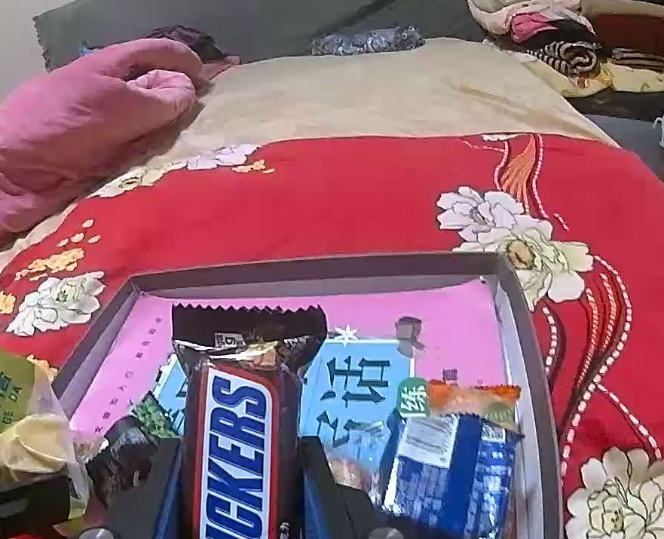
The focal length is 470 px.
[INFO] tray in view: True.
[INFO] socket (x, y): Socket not found.
